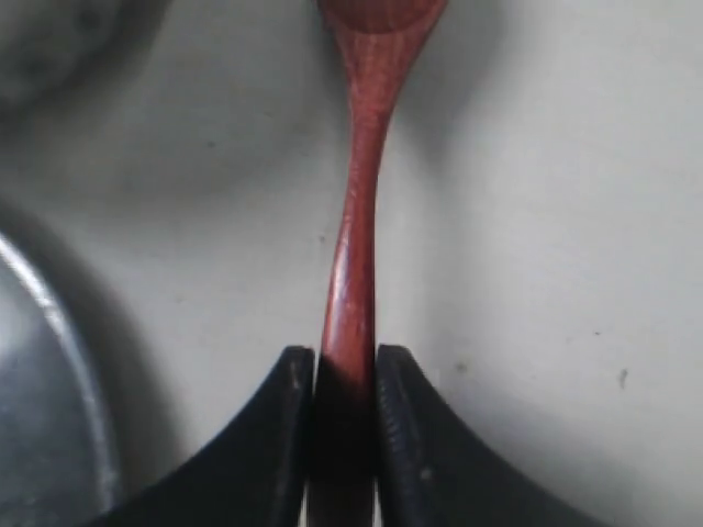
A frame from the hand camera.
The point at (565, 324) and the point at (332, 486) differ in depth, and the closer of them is the point at (332, 486).
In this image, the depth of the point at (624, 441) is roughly 14.2 centimeters.
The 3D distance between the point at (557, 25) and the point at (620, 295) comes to 8.5 centimeters.
